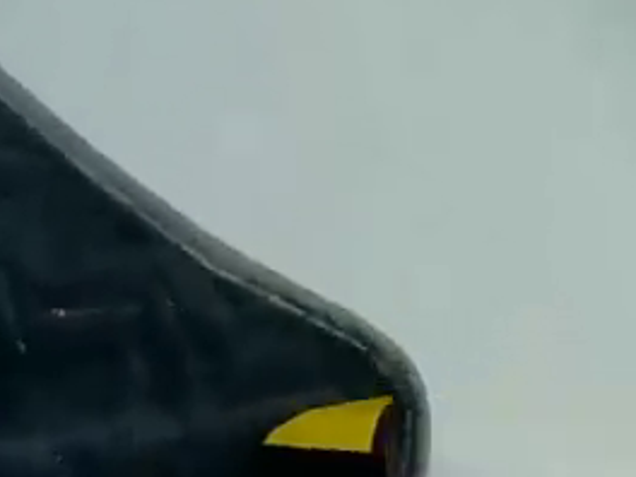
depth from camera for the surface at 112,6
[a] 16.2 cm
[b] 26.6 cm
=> a
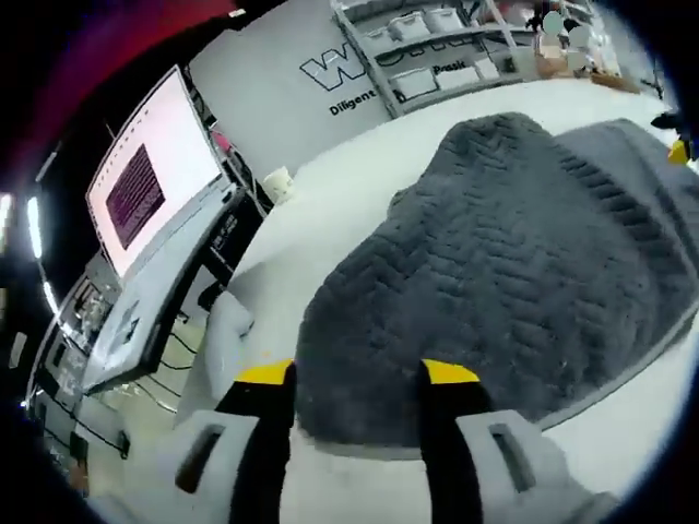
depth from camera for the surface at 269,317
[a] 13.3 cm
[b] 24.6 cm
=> b
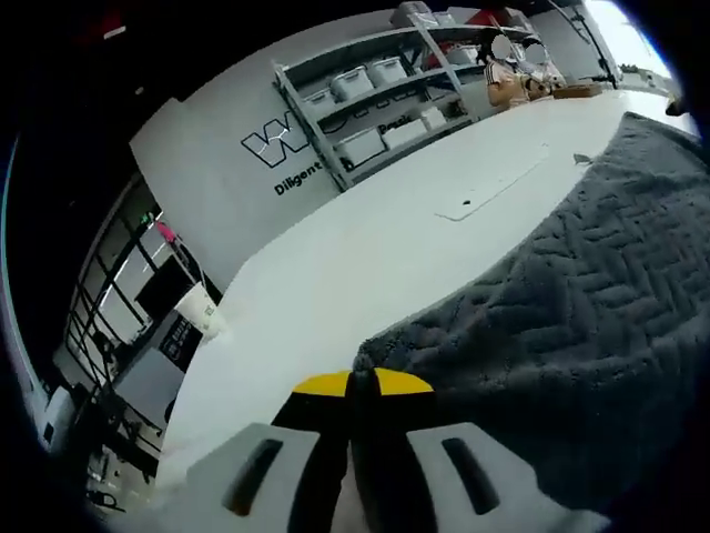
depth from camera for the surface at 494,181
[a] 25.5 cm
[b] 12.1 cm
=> a
